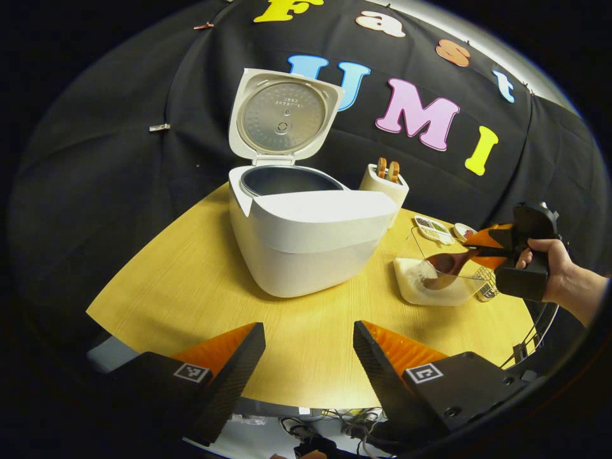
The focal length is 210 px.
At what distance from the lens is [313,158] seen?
0.751 metres

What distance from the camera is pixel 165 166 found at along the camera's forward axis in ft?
2.305

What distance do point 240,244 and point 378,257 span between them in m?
0.316

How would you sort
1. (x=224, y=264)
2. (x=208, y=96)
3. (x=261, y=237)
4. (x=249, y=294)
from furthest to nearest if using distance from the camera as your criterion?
(x=208, y=96) → (x=224, y=264) → (x=249, y=294) → (x=261, y=237)

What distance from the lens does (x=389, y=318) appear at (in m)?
0.309

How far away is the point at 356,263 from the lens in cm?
31.4

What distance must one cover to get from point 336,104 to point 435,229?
560 millimetres

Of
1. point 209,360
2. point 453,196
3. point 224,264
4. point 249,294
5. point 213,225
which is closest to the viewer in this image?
point 209,360

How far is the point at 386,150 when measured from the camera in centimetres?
70.4

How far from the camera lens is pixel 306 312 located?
0.301 metres

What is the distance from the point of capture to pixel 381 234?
0.291 meters

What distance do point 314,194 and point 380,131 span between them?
63.1 cm

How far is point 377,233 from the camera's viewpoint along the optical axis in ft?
0.910

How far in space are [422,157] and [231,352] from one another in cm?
90.3

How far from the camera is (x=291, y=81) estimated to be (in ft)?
1.009

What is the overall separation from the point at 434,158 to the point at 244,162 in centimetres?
80.2

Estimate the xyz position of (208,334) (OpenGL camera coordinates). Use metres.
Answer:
(-0.137, -0.166, -0.226)

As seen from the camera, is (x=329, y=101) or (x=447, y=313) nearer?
(x=447, y=313)

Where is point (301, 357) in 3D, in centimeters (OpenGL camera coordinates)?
(-0.6, -19.9, -22.7)

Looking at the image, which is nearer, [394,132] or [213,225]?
[213,225]

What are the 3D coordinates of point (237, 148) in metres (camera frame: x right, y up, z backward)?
(-0.144, 0.195, -0.381)

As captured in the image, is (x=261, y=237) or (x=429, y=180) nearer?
(x=261, y=237)

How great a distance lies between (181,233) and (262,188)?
0.220m
